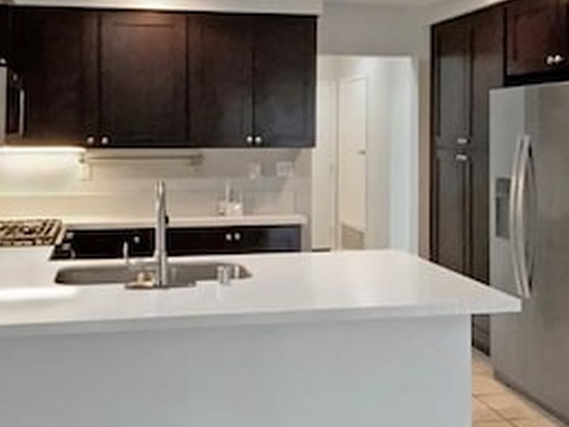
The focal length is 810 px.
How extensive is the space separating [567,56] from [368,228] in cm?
415

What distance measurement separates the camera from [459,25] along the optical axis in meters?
5.27

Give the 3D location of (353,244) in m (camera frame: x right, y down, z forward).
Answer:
(0.73, 0.35, 8.73)

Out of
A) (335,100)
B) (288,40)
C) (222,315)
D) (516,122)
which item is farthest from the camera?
(335,100)

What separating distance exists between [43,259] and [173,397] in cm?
116

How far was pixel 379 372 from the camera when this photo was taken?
9.29 feet

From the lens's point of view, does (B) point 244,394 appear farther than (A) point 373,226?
No

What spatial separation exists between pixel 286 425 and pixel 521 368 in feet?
6.66

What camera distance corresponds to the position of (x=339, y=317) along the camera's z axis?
254cm

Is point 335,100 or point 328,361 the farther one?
point 335,100

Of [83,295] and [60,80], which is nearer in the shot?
[83,295]

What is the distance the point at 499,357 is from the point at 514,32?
5.99ft

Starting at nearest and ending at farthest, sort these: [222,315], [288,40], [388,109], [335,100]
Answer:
[222,315]
[288,40]
[388,109]
[335,100]

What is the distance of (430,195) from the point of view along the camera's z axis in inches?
227

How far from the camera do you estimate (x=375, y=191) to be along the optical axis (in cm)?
789

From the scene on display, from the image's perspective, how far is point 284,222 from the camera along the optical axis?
510 cm

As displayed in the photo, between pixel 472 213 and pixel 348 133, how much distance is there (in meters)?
3.95

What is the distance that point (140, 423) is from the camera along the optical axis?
2613 mm

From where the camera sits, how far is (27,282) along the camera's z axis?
2914 millimetres

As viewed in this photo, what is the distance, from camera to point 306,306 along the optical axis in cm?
254

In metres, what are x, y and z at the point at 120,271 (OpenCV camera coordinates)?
(-0.72, 0.26, 3.49)

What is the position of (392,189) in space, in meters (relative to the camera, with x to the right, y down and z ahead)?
(0.98, -0.21, 7.41)

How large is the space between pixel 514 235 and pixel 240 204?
1.87 meters
